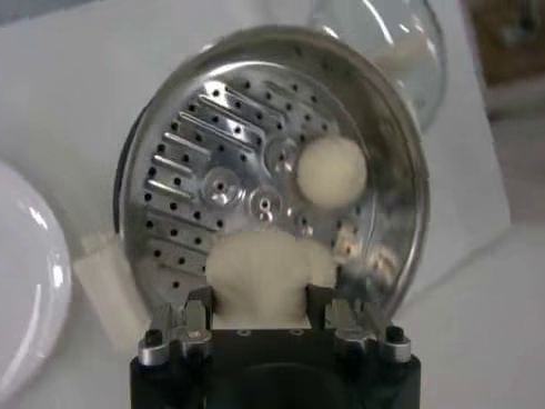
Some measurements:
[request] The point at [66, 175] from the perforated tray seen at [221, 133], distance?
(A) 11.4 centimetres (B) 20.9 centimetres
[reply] B
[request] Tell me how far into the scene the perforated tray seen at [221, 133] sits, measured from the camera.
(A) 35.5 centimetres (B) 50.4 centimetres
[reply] A
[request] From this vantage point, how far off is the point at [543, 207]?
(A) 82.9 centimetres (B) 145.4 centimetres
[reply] A
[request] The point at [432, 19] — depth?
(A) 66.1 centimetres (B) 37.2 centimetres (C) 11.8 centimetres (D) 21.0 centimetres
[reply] A
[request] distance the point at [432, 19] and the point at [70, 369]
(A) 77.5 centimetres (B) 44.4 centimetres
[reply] A
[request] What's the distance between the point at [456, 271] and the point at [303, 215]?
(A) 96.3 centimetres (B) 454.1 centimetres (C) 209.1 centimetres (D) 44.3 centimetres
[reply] D
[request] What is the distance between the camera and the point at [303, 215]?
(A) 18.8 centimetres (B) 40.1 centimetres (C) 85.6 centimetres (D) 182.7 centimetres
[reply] B
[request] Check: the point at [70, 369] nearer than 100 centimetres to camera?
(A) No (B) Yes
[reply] B
